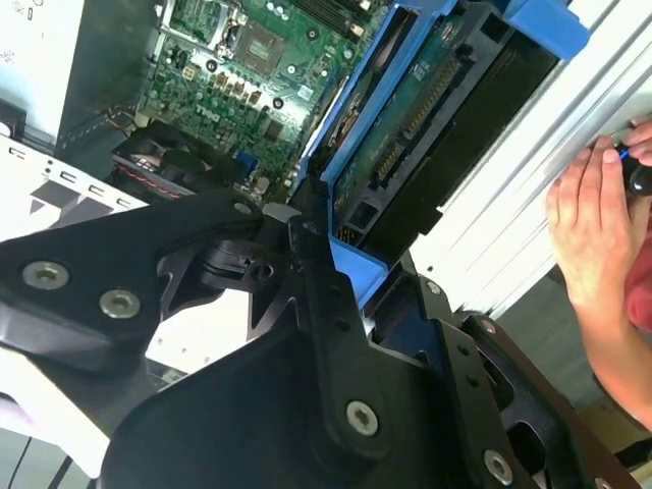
What is the distance between the point at (440, 278) and the point at (388, 80), measured point to point (cm)? Number only. -> 45.2
What is the distance between the point at (291, 351) and the point at (402, 368), measured point to point (cm)? Number only. -> 2.5
What is the distance between the point at (428, 59) and the point at (73, 369), measured point to point (cm)? Number only. -> 11.6
From the camera, how far is the point at (291, 351) (cm)? Number only. -> 7.9
Between the point at (440, 278) and the point at (73, 369), what's closest to the camera? -> point at (73, 369)
closest to cam between the point at (402, 368) and the point at (268, 429)? -> point at (268, 429)
Check: the point at (388, 80) nearer than 7.8 centimeters to camera? -> no
i need the depth for the point at (428, 59)
Measure in cm. Number only. -> 11.8
